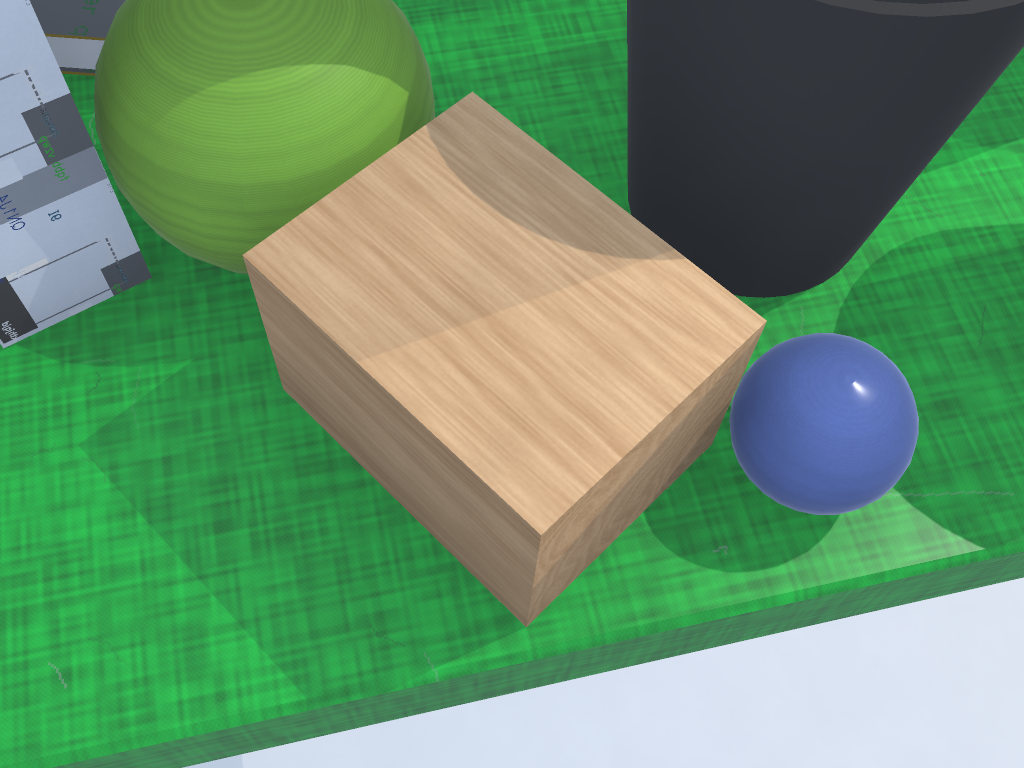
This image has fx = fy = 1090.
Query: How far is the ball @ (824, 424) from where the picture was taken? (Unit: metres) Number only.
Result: 0.221
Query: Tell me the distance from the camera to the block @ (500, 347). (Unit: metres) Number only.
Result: 0.206
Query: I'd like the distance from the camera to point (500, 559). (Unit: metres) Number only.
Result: 0.217
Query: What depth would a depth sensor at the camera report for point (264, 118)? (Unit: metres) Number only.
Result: 0.222
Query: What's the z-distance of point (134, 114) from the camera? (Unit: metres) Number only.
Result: 0.226
